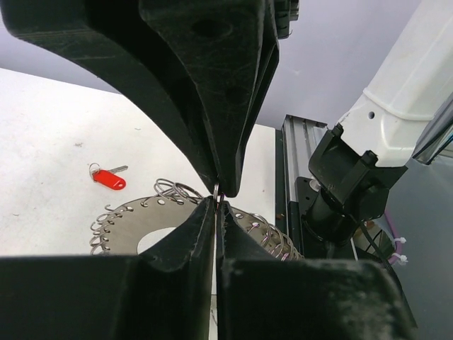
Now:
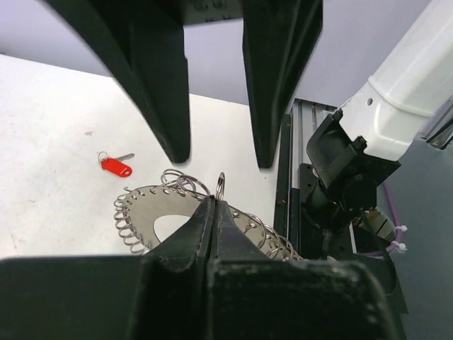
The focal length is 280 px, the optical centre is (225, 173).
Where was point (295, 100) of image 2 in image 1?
[286, 116]
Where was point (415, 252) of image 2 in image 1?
[415, 264]
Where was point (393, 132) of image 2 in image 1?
[400, 140]
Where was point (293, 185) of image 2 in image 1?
[291, 199]
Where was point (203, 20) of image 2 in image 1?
moved
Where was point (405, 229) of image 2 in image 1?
[404, 240]
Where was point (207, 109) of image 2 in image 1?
hidden
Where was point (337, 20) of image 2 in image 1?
[327, 41]
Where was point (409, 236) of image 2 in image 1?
[408, 249]
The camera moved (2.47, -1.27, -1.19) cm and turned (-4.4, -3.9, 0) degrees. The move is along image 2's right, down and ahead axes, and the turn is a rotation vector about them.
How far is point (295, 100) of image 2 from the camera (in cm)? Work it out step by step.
Match in image 1: (286, 116)
Lens distortion: small
Without the rotation = (286, 116) rotated by (4.4, 3.9, 0) degrees = (308, 92)
Shift in x = 308 - 295 = 13 px
Pixels from centre = 308 - 225 = 83 px
Depth = (focal length × move right - pixels from centre × move ahead) / shift = (280 × 2.47 - 83 × (-1.19)) / 13 = (691.6 - (-98.77)) / 13 = 790.37 / 13 = 60.8 cm
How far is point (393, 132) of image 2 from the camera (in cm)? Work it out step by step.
Match in image 1: (400, 140)
Lens distortion: small
Without the rotation = (400, 140) rotated by (4.4, 3.9, 0) degrees = (430, 116)
Shift in x = 430 - 393 = 37 px
Pixels from centre = 430 - 225 = 205 px
Depth = (focal length × move right - pixels from centre × move ahead) / shift = (280 × 2.47 - 205 × (-1.19)) / 37 = (691.6 - (-243.95)) / 37 = 935.55 / 37 = 25.3 cm
